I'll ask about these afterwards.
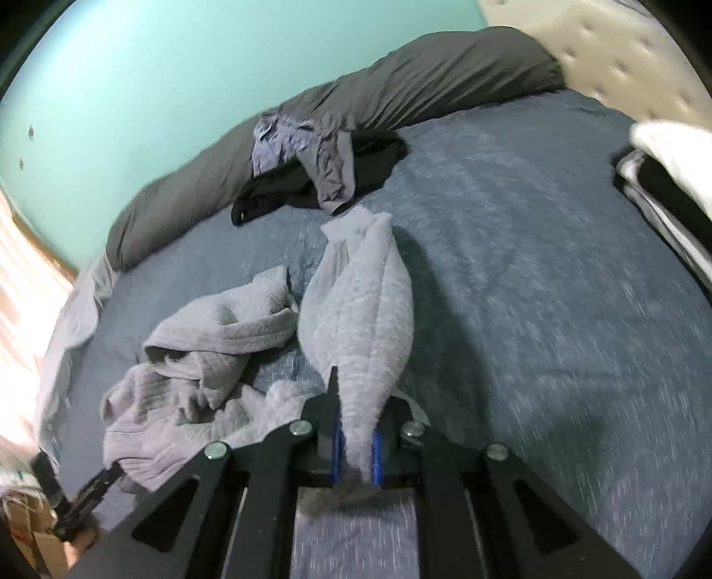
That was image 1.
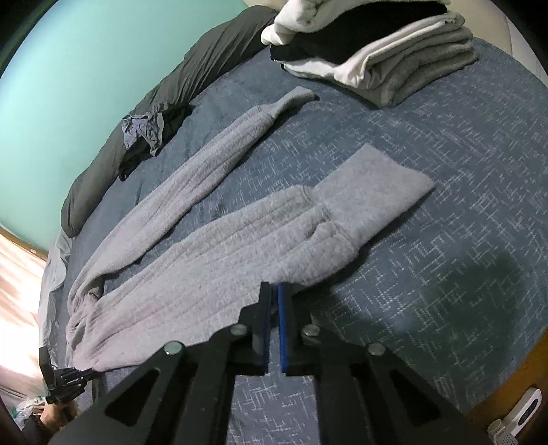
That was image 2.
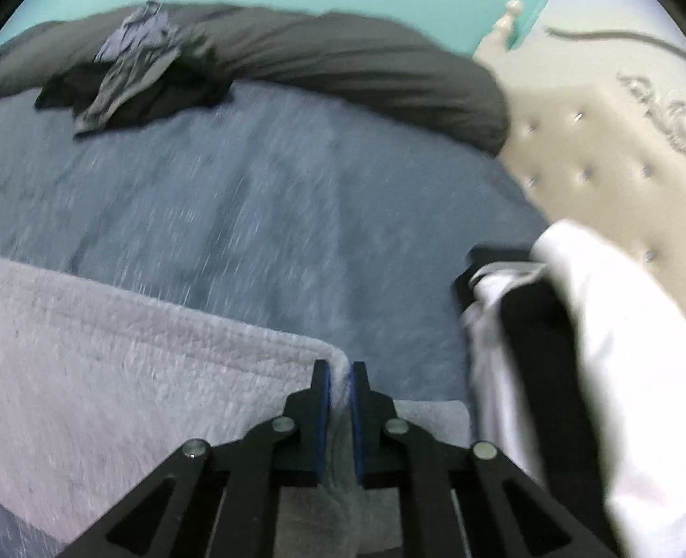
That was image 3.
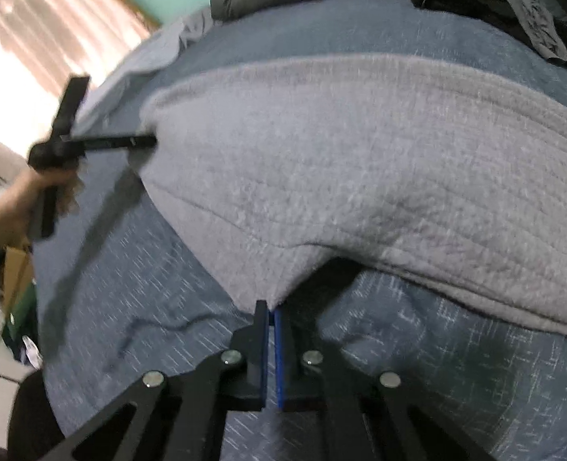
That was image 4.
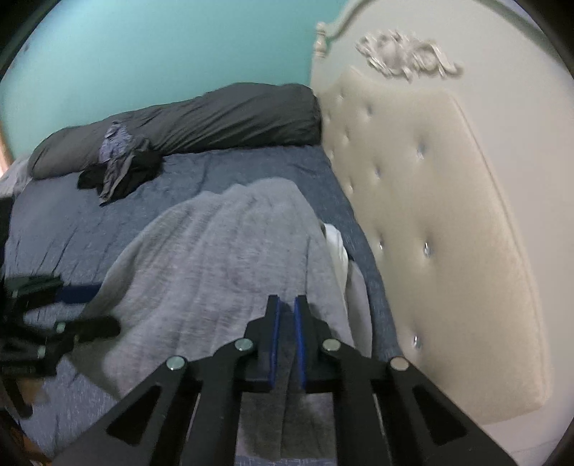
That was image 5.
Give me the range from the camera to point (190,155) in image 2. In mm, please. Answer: About 428mm.
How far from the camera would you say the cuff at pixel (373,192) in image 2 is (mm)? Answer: Around 144mm.
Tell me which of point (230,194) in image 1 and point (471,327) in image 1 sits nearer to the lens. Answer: That would be point (471,327) in image 1.
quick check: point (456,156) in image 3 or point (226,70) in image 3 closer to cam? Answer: Point (226,70) in image 3 is closest.
